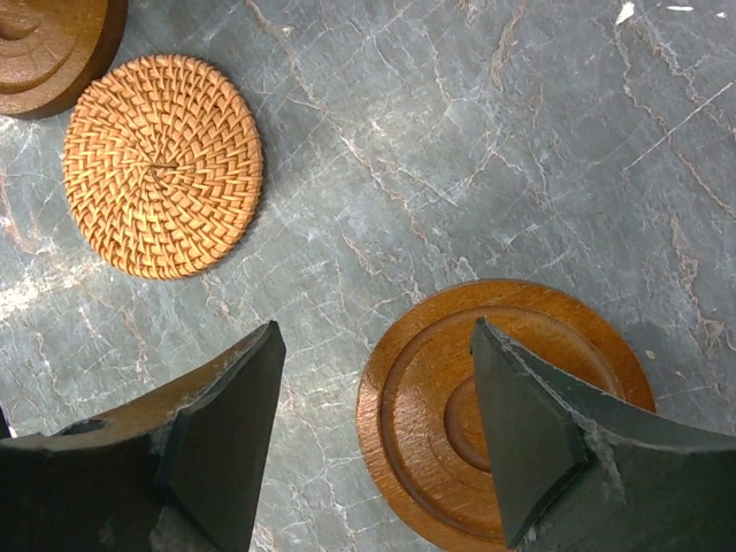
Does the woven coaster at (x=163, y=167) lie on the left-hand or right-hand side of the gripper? left
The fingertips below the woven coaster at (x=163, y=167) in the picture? yes
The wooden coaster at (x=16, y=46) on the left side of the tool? yes
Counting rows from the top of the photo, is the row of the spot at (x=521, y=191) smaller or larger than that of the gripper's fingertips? smaller
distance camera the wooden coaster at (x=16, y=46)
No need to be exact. 23 cm
